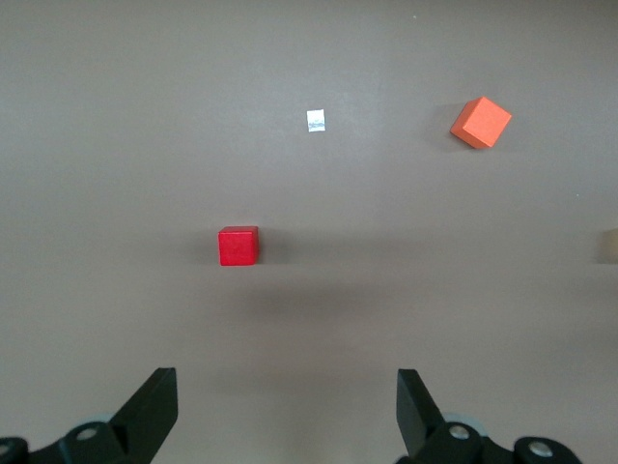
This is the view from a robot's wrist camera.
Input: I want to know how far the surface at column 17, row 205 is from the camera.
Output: Maybe 56 centimeters.
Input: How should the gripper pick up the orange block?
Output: Turn the gripper to line up with two opposite sides of the block, then close gently.
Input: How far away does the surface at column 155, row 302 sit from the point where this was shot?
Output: It's roughly 59 centimeters from the lens.
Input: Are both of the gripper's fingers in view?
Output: Yes, both are visible.
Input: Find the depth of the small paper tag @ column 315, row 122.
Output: That's 54 centimeters.
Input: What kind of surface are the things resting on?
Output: They are on a plain, smooth grey surface.
